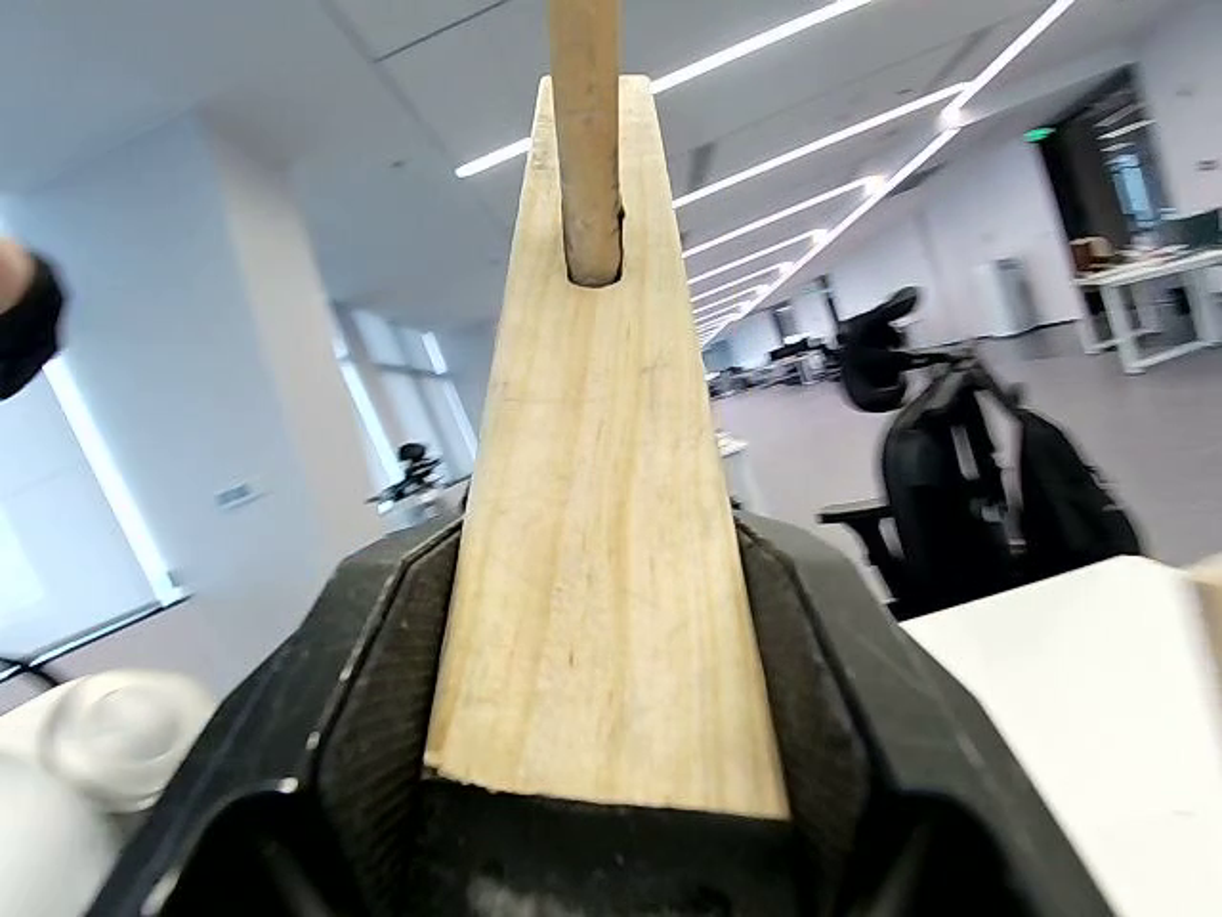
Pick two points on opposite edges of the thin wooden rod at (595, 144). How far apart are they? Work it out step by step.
True size: about 1.0 cm
Endpoints: (558, 144), (617, 144)
Size in pixels = 617 - 558 = 59 px
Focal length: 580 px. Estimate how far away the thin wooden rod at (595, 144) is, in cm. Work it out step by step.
Distance from the camera = focal length * true size / size in pixels = 580 * 1.0 / 59 = 9.8 cm
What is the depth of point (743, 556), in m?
0.080
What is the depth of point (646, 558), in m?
0.080
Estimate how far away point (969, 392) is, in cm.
86.9
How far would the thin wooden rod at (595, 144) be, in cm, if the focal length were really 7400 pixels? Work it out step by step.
Distance from the camera = focal length * true size / size in pixels = 7400 * 1.0 / 59 = 125.4 cm
